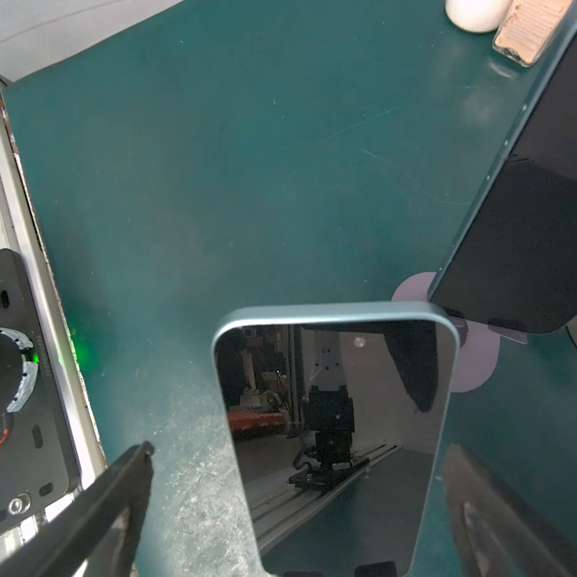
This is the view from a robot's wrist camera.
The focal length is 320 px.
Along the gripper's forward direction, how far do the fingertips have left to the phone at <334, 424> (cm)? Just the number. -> 1.3
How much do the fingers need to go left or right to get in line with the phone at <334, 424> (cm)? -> right by 1.3
